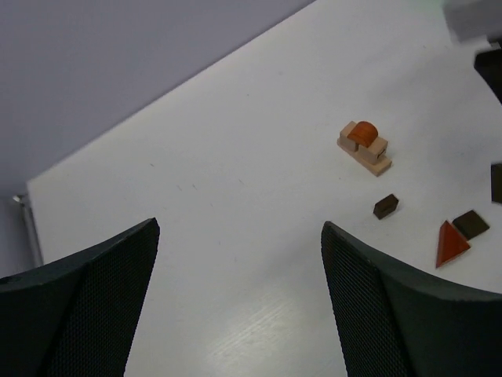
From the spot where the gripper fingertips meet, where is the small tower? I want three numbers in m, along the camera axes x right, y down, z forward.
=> (0.175, -0.084, 0.302)
